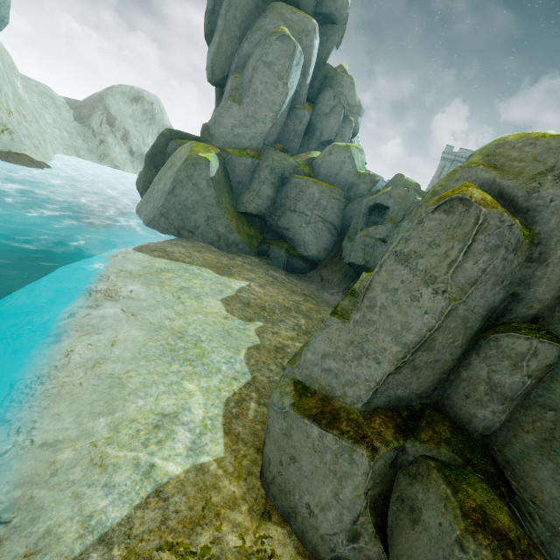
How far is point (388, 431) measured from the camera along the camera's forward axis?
340 cm

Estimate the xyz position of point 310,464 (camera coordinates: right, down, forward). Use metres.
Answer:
(0.40, 2.41, 3.66)

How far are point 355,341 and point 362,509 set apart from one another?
1.89 metres

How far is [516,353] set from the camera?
10.5 ft

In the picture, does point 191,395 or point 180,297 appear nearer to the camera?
point 191,395

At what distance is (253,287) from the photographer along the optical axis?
509 inches

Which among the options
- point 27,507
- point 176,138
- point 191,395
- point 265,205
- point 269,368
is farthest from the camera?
point 176,138

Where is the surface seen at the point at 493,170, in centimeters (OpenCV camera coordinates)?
(272, -140, 357)

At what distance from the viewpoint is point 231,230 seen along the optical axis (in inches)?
694

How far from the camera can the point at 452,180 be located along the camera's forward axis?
3.93 m

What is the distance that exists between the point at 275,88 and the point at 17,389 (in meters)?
20.6

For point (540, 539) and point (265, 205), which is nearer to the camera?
point (540, 539)

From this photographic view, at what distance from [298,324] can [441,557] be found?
833 centimetres

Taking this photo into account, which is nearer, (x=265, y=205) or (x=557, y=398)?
(x=557, y=398)

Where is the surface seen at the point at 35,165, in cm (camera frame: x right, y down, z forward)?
(-1874, -875, 2145)

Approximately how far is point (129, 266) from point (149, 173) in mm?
15529

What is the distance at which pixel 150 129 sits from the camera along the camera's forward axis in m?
48.4

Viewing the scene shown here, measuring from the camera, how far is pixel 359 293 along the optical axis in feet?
13.7

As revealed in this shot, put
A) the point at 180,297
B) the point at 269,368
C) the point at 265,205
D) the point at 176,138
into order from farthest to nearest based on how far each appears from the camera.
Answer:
the point at 176,138 > the point at 265,205 > the point at 180,297 > the point at 269,368

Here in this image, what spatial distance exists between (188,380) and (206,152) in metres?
15.2

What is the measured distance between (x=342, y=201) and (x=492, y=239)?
611 inches

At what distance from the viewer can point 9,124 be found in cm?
2161

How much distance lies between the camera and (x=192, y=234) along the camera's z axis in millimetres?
17062
